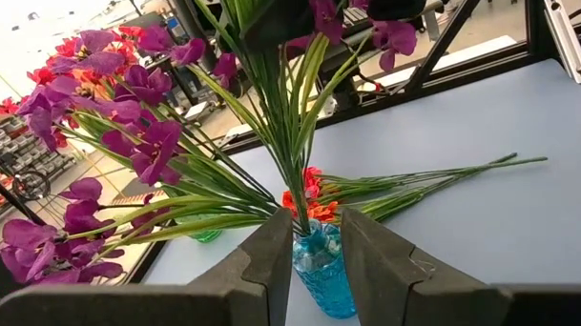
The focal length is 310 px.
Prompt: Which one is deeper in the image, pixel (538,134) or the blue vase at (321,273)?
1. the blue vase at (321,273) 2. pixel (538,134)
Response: 2

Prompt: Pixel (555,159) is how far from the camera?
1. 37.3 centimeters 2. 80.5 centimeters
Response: 1

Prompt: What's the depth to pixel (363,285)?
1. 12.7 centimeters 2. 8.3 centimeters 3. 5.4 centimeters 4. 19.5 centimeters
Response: 2

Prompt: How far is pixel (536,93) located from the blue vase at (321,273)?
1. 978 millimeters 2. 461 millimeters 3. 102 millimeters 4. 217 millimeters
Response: 2

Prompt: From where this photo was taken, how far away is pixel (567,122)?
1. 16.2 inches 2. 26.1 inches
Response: 1

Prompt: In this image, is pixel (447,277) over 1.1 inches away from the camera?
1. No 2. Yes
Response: 2

